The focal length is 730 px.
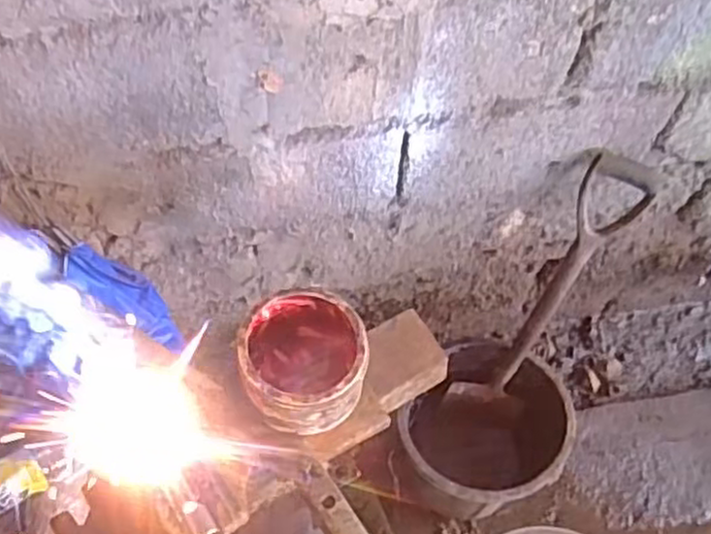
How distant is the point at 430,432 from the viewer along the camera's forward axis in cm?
142.8

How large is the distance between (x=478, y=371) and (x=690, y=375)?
61.5 cm

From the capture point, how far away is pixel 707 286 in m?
1.772

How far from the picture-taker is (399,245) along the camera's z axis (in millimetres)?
1352

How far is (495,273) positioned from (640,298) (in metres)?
0.464

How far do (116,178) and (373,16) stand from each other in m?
0.416

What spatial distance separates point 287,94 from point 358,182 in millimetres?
230

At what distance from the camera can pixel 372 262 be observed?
138.5 centimetres

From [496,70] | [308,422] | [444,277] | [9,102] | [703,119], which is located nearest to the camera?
[308,422]

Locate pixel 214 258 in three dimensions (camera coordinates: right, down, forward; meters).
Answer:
(-0.245, -0.012, 1.260)

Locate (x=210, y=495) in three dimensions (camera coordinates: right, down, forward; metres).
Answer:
(-0.112, 0.176, 0.539)

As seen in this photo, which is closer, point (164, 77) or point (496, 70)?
point (164, 77)

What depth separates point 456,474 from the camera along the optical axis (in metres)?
1.427

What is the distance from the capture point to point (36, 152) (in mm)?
968

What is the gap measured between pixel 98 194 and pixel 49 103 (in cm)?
18.3

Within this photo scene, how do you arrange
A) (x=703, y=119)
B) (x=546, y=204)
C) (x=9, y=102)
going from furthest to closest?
1. (x=546, y=204)
2. (x=703, y=119)
3. (x=9, y=102)

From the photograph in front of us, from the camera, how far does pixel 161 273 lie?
1.270 meters

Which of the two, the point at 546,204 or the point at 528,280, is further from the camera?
the point at 528,280

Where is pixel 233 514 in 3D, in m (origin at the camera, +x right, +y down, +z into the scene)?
(-0.094, 0.190, 0.538)

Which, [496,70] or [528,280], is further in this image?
[528,280]

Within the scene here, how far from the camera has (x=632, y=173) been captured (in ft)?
3.900

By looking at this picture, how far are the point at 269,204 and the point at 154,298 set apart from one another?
0.270 m

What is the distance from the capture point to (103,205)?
1.088 meters
